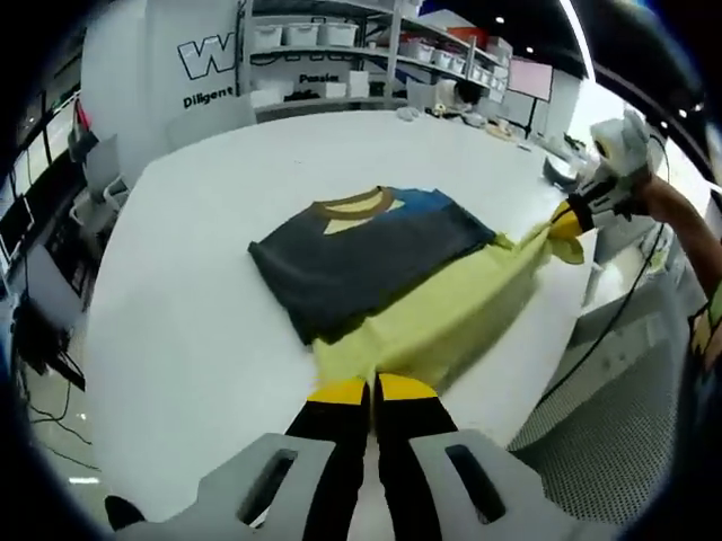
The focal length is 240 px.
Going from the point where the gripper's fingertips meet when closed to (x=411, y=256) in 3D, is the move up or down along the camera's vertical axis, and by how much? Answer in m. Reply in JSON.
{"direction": "up", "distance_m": 0.067}

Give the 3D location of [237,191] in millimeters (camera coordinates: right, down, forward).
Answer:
(-247, -151, 394)

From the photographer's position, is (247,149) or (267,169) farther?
(247,149)

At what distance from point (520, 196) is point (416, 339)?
55.1cm

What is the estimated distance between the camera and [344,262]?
0.271 meters

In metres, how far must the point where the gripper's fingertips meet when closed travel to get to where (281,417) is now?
0.101

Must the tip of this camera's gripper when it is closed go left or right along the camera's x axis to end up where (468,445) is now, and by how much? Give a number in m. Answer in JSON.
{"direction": "right", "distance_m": 0.032}

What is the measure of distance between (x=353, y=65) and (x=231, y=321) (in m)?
3.287

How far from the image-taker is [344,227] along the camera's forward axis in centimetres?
32.1

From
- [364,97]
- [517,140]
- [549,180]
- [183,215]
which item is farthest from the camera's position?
[364,97]

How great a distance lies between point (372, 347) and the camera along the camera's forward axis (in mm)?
202

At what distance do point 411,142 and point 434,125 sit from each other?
1.498 feet

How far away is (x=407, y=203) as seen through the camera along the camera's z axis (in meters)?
0.377

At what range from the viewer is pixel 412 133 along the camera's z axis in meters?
0.764

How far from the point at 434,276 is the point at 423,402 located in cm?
20.7

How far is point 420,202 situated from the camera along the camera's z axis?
38.1 centimetres

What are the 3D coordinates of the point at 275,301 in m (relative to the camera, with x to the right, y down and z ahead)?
(-0.094, 0.033, 0.236)

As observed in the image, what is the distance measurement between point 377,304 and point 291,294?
86 mm

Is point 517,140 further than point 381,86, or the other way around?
point 381,86

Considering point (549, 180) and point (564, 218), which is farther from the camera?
point (549, 180)

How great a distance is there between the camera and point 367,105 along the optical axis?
8.231 ft

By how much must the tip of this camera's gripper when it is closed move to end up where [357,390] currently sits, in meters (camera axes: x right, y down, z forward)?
(-0.001, 0.002, -0.030)

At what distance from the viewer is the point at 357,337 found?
0.686 ft

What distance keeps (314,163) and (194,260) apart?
334 millimetres

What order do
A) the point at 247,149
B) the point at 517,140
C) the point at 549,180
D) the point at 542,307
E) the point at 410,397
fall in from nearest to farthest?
1. the point at 410,397
2. the point at 542,307
3. the point at 247,149
4. the point at 549,180
5. the point at 517,140

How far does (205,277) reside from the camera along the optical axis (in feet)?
0.811

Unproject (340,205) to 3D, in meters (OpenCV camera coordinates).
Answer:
(-0.040, -0.099, 0.360)
